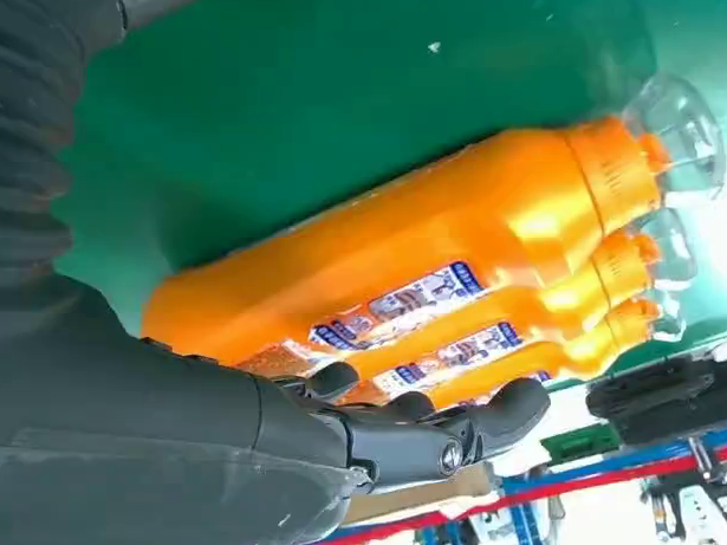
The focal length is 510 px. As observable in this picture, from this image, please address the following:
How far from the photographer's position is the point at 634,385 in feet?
2.354

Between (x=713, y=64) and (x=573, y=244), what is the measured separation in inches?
4.22

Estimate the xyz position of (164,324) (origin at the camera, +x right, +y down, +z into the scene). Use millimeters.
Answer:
(-99, 26, 269)

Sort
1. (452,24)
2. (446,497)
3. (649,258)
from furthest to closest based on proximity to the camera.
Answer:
1. (446,497)
2. (649,258)
3. (452,24)

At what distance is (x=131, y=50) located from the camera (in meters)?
0.178

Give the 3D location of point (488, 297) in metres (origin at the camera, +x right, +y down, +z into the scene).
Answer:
(0.074, 0.015, 0.296)

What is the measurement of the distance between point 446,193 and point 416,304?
2.34 inches

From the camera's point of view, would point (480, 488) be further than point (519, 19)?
Yes

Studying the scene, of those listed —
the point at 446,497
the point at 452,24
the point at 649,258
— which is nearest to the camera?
the point at 452,24

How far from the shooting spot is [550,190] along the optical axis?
0.687 feet

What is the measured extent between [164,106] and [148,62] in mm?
20

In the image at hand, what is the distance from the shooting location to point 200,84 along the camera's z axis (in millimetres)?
194

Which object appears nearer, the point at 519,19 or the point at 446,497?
the point at 519,19

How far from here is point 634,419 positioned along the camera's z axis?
784 millimetres

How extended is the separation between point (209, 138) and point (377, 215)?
7.7cm

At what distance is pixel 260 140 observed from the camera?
0.222 metres

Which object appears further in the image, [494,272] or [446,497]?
[446,497]

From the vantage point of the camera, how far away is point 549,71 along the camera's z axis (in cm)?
21.0

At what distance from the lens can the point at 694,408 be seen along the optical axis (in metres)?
0.740

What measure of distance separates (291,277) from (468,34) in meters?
0.131

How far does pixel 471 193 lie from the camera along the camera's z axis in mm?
218

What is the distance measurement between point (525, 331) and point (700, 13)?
191 mm

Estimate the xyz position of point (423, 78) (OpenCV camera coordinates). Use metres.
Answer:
(0.025, -0.078, 0.205)
